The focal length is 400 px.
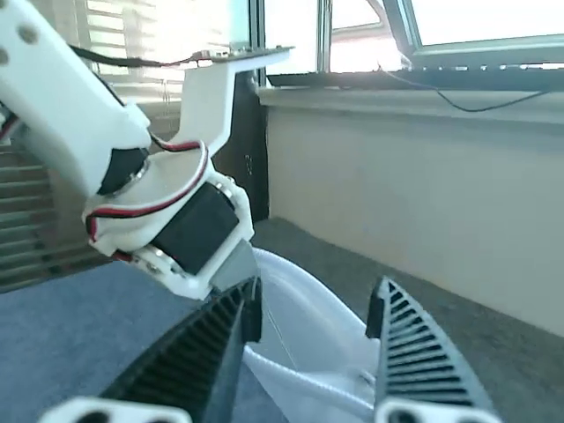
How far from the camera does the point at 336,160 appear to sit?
2.239 ft

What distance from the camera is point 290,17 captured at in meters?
0.792

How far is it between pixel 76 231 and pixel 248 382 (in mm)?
408

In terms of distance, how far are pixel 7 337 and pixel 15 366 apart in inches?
2.55

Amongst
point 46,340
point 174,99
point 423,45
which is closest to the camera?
point 46,340

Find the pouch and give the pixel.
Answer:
[304,322]

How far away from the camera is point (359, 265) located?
64.2cm

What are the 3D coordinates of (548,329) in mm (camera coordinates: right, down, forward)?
(304, 139, 473)

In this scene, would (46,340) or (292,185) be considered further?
(292,185)

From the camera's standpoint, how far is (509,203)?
0.478m

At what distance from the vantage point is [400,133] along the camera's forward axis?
1.863 feet

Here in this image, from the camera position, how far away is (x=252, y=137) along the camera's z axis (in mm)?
795

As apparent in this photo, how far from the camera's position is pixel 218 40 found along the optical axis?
0.713 meters

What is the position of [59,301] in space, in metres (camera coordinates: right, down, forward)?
(-0.311, 0.120, 0.531)

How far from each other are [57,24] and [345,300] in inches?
22.14

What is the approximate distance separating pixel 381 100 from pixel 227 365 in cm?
50.7

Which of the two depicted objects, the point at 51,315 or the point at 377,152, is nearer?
the point at 51,315

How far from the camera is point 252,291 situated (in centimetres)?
12.2
